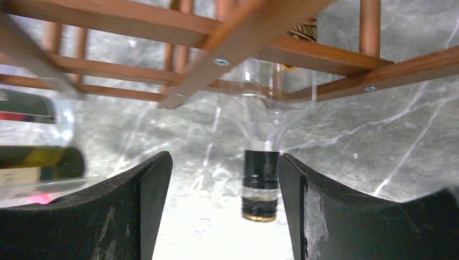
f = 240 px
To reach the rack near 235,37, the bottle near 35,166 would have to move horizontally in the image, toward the right.
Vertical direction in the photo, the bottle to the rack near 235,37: up.
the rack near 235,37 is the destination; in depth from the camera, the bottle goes closer
